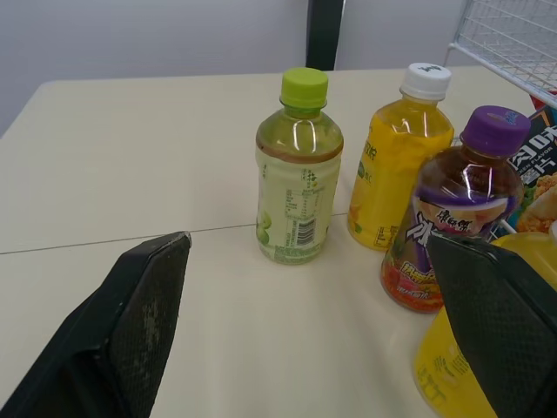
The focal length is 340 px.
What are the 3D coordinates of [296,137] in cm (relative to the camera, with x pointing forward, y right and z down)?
(22.3, 1.0, -4.8)

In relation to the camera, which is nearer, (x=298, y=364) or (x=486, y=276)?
(x=486, y=276)

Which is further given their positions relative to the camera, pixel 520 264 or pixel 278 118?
pixel 278 118

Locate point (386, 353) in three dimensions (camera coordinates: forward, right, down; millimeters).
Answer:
(238, 74, 99)

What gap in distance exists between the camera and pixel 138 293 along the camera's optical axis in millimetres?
66

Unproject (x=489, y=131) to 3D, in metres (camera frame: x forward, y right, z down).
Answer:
(0.180, 0.111, -0.042)

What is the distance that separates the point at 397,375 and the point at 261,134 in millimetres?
185

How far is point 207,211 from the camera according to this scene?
34.4cm

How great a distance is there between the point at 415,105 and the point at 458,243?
176 millimetres

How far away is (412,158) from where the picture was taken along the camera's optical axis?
0.805 ft

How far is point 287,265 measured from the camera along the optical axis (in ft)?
0.969

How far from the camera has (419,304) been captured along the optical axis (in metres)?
0.254

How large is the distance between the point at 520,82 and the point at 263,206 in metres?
0.199

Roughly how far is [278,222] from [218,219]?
0.093 metres

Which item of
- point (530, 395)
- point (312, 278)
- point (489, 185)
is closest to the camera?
point (530, 395)

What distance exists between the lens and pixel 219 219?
0.336 metres

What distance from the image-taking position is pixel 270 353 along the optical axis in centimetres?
23.5

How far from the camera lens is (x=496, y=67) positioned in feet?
0.825

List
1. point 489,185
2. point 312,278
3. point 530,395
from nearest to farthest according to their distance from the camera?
point 530,395 → point 489,185 → point 312,278

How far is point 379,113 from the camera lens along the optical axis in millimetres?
259

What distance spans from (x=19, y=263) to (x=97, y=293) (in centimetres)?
28.9

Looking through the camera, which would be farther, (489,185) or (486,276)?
(489,185)

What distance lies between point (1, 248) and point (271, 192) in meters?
0.247
